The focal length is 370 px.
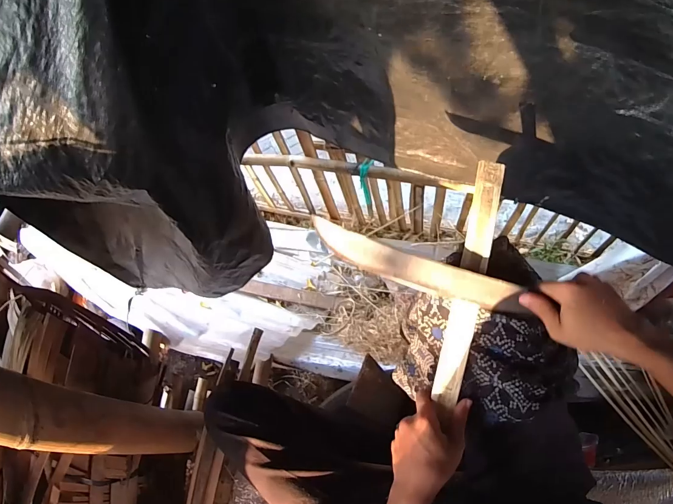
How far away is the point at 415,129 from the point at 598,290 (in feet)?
1.873

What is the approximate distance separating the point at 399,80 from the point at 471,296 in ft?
1.437

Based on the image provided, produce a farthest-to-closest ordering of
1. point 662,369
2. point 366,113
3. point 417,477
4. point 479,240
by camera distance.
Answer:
point 366,113 > point 479,240 > point 417,477 > point 662,369

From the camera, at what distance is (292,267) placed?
1.445m

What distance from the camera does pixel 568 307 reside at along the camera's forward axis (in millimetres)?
316

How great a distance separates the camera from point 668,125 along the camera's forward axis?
41.3cm

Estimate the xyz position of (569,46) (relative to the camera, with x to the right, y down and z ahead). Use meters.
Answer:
(0.343, -0.318, 0.424)

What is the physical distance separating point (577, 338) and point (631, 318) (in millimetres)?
60

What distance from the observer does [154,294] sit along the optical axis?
1.393 metres

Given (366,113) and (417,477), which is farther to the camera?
(366,113)

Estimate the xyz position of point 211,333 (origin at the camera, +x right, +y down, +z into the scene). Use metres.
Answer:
(-0.458, 0.295, 1.274)

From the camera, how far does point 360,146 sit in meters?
0.932

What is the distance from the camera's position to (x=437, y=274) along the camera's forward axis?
37.7cm

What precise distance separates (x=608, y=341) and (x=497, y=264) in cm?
14.9

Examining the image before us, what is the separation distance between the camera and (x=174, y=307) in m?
1.388

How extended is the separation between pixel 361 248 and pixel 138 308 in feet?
4.409

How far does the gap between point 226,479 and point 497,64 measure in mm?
879

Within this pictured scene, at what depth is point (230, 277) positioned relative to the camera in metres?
1.002

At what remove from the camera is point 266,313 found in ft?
4.498

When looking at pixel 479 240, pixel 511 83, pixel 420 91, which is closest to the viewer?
pixel 479 240

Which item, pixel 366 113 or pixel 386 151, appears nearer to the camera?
pixel 366 113

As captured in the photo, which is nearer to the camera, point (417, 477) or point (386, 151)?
point (417, 477)

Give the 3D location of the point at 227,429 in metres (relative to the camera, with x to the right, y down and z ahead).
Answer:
(-0.183, 0.273, 0.519)
